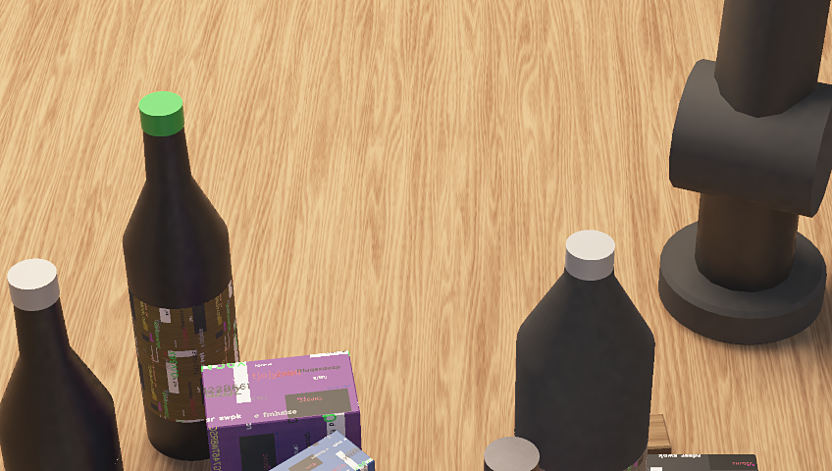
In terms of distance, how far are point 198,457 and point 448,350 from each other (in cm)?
22.8

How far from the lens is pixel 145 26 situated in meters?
2.03

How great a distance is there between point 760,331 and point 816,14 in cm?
26.8

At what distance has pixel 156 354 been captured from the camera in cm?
147.7

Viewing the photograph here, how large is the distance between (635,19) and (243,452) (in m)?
0.84

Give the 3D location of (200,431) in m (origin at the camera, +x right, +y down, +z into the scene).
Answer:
(-0.162, 0.147, 1.519)

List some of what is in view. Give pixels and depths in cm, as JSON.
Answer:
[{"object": "bottle", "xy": [586, 367], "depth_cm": 124.7}]

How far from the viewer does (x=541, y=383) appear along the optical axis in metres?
1.26

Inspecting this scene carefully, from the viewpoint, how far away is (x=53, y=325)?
1249 millimetres

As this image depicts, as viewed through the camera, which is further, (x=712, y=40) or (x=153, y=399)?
(x=712, y=40)

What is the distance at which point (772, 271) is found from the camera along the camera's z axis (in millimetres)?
1623

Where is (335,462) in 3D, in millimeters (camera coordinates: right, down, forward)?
(-52, 146, 1298)

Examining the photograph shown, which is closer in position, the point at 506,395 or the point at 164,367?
the point at 164,367

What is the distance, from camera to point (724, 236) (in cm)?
160.7

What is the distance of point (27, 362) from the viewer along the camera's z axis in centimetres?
126.4

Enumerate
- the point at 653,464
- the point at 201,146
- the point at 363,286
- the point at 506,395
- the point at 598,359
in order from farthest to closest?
1. the point at 201,146
2. the point at 363,286
3. the point at 506,395
4. the point at 653,464
5. the point at 598,359

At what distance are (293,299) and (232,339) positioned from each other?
0.646 ft

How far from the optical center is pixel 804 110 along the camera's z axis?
153.2 centimetres
